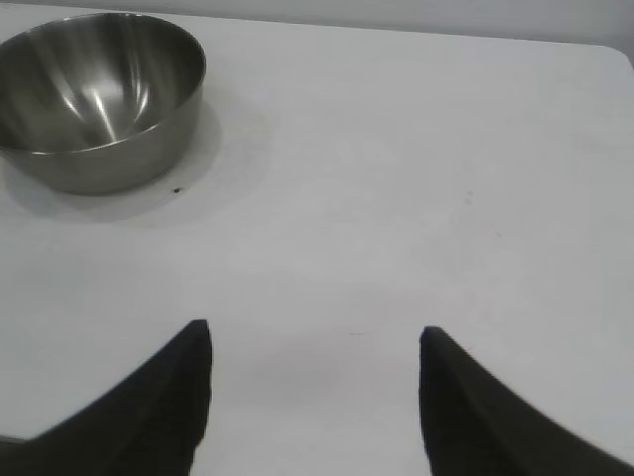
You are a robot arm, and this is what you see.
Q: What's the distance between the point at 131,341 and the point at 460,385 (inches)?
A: Best guess: 12.3 inches.
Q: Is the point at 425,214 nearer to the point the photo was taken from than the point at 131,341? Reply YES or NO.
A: NO.
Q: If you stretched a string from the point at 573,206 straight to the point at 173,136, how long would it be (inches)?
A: Approximately 13.5 inches.
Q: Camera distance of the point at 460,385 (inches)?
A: Maybe 3.8 inches.
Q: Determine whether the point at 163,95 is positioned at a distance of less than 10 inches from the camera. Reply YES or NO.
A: NO.
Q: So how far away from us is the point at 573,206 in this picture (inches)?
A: 17.3 inches from the camera.
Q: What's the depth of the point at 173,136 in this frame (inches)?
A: Approximately 16.8 inches.
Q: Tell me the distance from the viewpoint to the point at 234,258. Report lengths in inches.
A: Around 16.0 inches.
